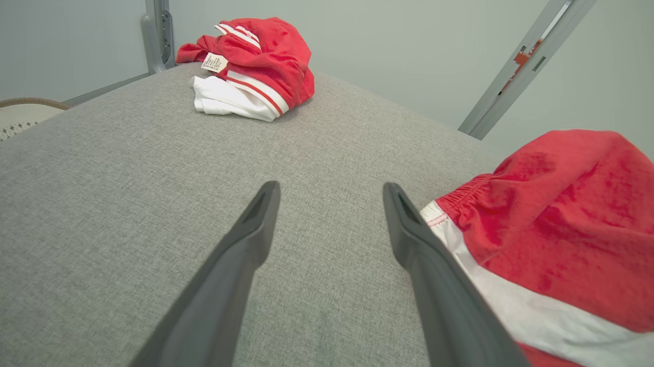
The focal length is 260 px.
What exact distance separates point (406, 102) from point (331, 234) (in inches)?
24.55

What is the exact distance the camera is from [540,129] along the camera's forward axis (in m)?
0.655

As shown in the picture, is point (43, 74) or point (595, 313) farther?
point (43, 74)

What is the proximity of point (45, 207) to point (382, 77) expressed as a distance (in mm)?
707

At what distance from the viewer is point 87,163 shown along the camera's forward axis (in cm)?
18.6

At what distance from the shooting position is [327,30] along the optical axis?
66.4 cm

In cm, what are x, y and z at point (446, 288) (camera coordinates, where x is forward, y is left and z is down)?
(6.5, -3.0, 2.6)

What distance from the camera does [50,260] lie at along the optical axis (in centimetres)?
14.2

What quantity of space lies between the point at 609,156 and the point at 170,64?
0.996 metres

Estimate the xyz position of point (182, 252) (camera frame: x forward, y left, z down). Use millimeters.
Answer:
(163, 93, 45)

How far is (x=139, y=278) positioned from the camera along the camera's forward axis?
0.488 ft

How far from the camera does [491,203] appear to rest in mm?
179

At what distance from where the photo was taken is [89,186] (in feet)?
0.571

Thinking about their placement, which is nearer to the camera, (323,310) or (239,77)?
(323,310)

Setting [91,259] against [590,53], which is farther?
[590,53]

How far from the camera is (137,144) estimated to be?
0.686 feet

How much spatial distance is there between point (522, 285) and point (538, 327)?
27 mm

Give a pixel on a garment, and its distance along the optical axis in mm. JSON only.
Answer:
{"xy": [250, 64], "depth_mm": 262}
